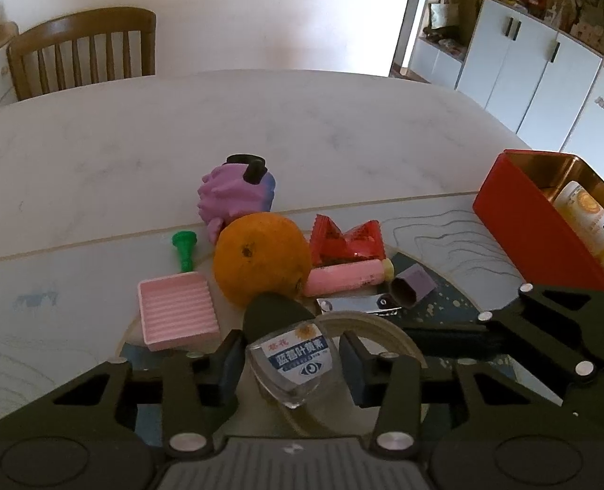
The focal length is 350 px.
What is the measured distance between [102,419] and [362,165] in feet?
0.97

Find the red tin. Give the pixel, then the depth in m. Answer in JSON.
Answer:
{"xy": [527, 223], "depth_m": 0.242}

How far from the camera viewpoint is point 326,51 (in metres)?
1.07

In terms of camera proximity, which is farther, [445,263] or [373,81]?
[373,81]

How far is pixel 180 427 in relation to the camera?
6.4cm

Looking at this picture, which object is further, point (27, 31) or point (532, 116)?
point (532, 116)

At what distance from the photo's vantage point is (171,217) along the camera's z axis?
9.38 inches

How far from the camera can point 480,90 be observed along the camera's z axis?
6.674ft

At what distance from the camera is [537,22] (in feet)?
4.67

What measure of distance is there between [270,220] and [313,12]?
3.478 feet

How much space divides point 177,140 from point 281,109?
12.3 cm

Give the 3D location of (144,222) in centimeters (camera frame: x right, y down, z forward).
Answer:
(-10.9, -1.6, 23.0)

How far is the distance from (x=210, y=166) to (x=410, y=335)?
0.679 ft

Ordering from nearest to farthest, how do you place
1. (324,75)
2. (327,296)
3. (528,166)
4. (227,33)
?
(327,296)
(528,166)
(324,75)
(227,33)

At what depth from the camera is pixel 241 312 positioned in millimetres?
195

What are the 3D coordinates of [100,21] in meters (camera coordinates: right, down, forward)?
(-0.528, -0.601, 0.685)

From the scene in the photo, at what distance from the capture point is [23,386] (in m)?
0.14

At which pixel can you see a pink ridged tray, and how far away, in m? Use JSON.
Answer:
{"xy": [178, 312], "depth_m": 0.188}

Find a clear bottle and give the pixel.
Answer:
[291,366]

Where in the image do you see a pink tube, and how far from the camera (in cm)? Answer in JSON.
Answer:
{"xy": [345, 278], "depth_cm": 20.8}

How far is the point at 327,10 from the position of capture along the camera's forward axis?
95.6cm

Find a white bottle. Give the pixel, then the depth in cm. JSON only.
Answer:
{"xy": [595, 228], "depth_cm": 26.0}
